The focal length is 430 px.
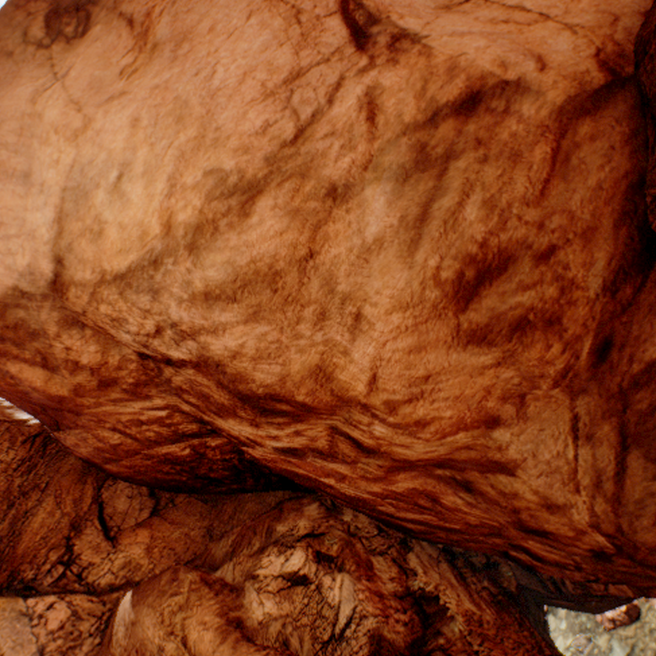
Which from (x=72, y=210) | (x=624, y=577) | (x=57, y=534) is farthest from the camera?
(x=57, y=534)

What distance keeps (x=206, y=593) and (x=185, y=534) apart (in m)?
5.23

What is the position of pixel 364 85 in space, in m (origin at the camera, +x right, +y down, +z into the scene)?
(0.60, -4.04, 7.23)

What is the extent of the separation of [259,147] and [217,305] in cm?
270

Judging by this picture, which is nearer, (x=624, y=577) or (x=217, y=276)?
(x=217, y=276)

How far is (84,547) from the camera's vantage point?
1469cm

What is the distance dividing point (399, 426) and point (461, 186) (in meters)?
4.20

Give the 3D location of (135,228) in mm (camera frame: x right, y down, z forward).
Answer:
(-3325, -1716, 7375)

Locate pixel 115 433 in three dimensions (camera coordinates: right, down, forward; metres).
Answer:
(-6.62, 3.26, 13.22)

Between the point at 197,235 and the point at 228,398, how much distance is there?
11.8ft

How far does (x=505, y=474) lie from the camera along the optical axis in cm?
824

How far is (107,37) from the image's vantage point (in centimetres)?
841

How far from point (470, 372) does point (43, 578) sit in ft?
48.8

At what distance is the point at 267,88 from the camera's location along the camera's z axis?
740 centimetres

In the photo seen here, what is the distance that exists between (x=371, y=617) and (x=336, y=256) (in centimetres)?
923

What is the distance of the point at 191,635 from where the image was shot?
33.0ft

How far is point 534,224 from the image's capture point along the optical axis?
673 centimetres

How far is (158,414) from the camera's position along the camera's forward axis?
11837mm

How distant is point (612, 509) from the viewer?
7.90m

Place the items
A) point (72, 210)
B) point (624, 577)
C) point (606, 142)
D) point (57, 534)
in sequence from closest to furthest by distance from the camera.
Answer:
point (606, 142), point (72, 210), point (624, 577), point (57, 534)

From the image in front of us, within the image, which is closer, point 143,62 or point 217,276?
point 217,276

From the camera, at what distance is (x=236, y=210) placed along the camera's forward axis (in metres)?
6.88

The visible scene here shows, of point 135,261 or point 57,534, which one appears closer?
point 135,261
